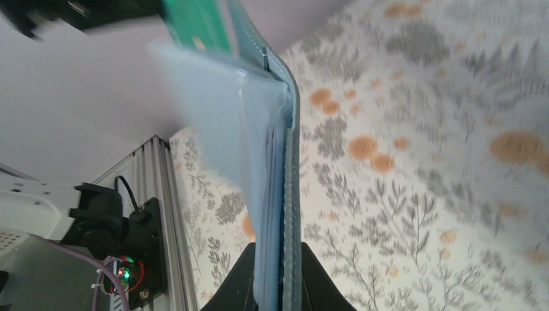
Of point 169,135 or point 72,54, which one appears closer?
point 72,54

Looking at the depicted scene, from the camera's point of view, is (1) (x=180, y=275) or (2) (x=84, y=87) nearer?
(1) (x=180, y=275)

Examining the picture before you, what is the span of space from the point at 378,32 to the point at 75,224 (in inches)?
23.19

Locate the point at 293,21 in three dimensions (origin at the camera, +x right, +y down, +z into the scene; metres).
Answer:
(0.041, -0.318, 0.643)

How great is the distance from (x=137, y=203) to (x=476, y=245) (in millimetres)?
582

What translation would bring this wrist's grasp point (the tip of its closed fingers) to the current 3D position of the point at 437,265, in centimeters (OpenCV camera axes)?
(16.4, 7.7, 18.7)

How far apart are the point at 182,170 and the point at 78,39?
31.3 cm

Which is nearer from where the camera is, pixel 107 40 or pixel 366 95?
pixel 366 95

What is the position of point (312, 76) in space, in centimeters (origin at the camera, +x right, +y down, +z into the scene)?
(7.2, -16.0, 54.7)

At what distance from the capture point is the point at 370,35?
0.531 metres

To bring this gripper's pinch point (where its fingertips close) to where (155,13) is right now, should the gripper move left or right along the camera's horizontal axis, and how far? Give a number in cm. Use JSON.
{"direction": "left", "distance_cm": 7.7}

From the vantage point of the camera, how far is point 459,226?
0.959 ft

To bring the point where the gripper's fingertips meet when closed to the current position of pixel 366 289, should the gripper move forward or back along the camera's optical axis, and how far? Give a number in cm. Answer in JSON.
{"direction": "forward", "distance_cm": 20.6}

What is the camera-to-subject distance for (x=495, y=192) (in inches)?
11.58

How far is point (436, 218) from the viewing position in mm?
308

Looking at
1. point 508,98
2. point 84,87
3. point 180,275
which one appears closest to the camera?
point 508,98

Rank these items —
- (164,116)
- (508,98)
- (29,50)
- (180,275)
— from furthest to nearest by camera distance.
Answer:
(164,116) > (29,50) > (180,275) > (508,98)

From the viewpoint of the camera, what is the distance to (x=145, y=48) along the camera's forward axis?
0.575m

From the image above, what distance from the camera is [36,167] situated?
64.8 cm

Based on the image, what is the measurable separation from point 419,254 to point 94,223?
0.417 m

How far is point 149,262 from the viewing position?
45.4 cm

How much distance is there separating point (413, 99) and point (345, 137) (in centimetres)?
11.2

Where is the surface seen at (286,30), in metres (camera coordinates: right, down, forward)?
(0.025, -0.299, 0.651)

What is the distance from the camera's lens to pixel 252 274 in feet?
0.226

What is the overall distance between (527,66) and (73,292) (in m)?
0.811

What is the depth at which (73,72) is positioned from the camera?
553 millimetres

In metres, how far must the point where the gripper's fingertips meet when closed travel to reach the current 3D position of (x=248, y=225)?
0.337
